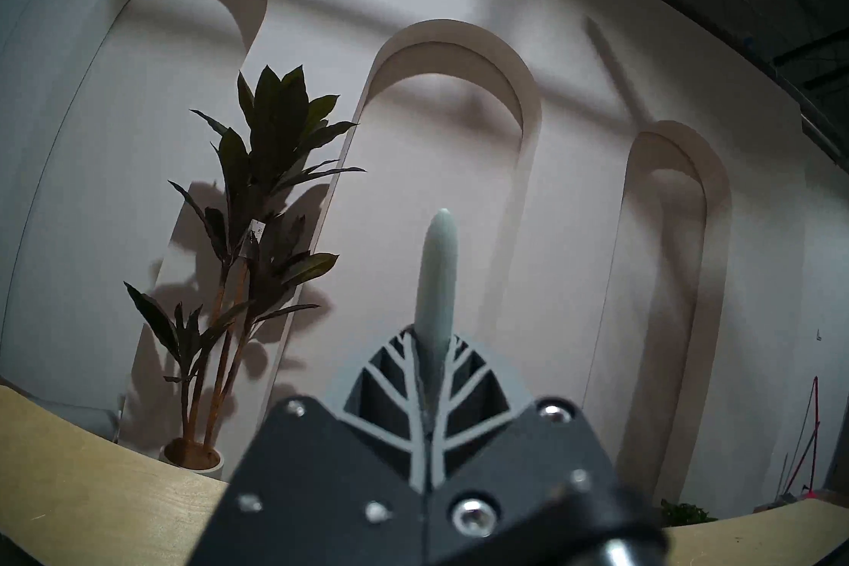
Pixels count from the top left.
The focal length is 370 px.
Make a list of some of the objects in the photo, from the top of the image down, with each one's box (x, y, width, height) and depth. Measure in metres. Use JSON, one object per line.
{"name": "green potted plant", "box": [127, 67, 236, 403], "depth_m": 1.189}
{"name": "small green plant", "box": [661, 499, 56, 28], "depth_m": 1.431}

